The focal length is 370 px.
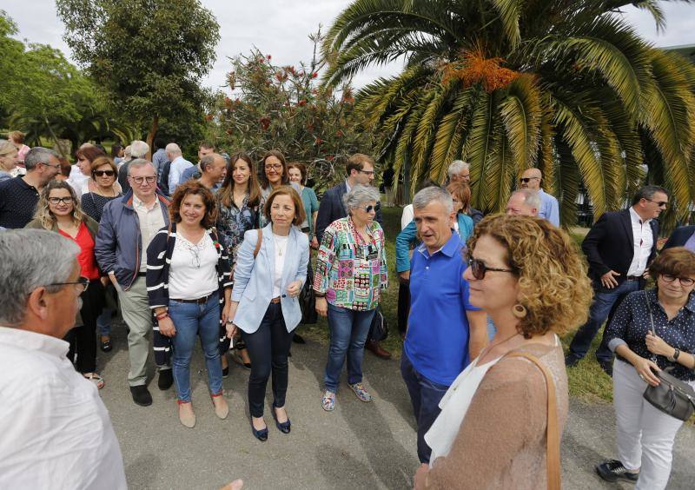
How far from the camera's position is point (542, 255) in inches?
48.0

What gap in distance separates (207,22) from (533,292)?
1536 cm

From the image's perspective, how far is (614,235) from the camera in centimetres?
404

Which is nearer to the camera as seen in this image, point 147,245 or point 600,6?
point 147,245

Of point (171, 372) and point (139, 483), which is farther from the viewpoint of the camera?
point (171, 372)

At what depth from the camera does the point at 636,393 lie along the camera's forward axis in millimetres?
2482

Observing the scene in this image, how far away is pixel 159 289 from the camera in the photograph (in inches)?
111

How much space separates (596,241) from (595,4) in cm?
543

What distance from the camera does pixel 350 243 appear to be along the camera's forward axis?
3.11 metres

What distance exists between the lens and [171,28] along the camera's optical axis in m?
12.2

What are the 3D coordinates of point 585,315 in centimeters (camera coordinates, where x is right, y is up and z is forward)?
(80, -24, 126)

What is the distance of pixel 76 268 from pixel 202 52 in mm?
14677

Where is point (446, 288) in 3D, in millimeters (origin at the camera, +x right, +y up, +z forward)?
(568, -248, 2146)

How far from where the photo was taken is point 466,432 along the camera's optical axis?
3.56 ft

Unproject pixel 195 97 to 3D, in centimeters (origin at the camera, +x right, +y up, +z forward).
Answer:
(-570, 554, 1402)

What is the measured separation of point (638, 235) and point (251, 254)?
401 centimetres

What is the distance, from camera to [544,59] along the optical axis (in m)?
7.12

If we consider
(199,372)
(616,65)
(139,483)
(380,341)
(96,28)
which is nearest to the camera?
(139,483)

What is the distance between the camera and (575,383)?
12.5ft

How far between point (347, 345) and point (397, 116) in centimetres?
574

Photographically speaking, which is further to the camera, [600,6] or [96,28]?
[96,28]

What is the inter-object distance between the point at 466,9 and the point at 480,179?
138 inches

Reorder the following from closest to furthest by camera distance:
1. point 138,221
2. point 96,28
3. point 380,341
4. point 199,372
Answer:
point 138,221 → point 199,372 → point 380,341 → point 96,28
